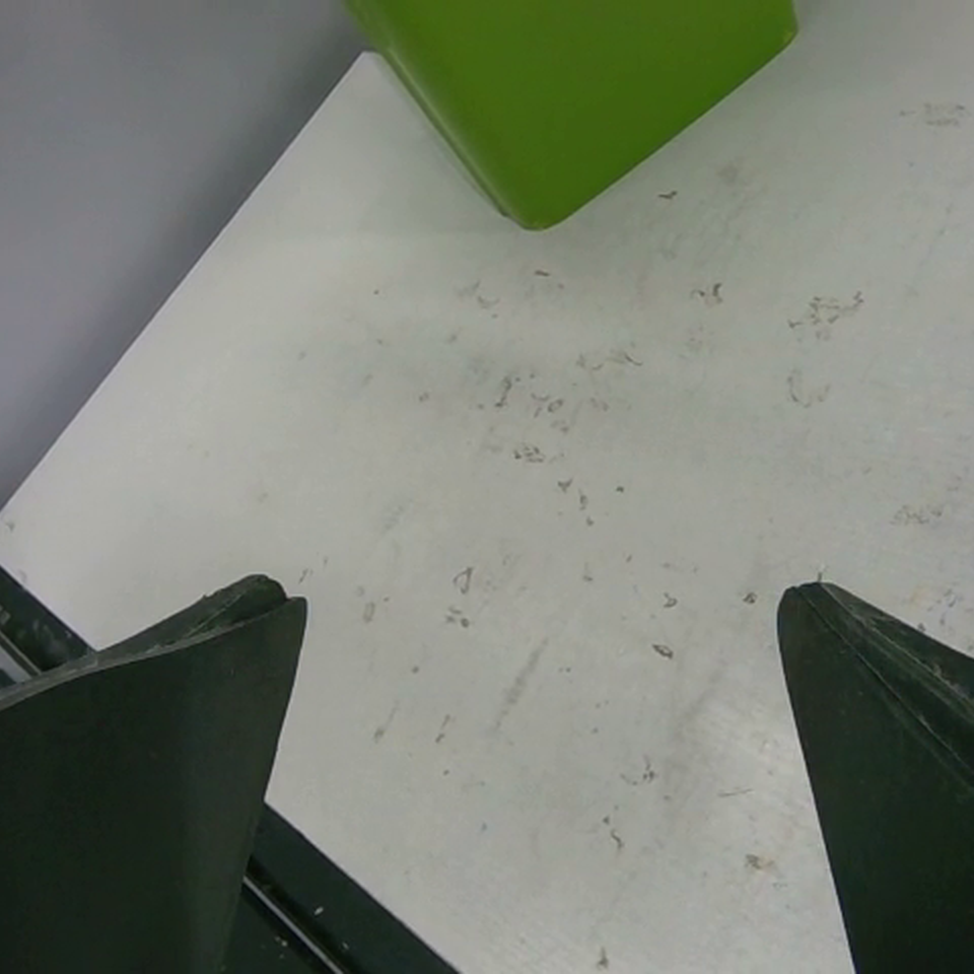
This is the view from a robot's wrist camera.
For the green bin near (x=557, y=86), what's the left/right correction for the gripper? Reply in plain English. The left-right offset of the green bin near (x=557, y=86) with respect to the end effector is 0.6 cm to the right.
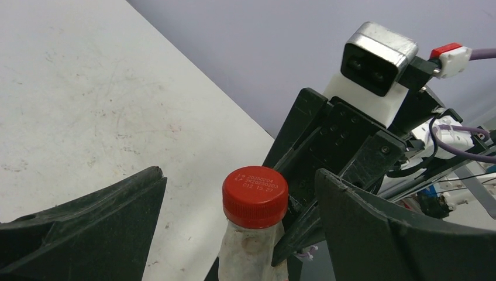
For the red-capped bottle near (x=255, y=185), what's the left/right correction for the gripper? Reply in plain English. The left-right offset of the red-capped bottle near (x=255, y=185) with respect to the end effector is 1.1 cm to the right.
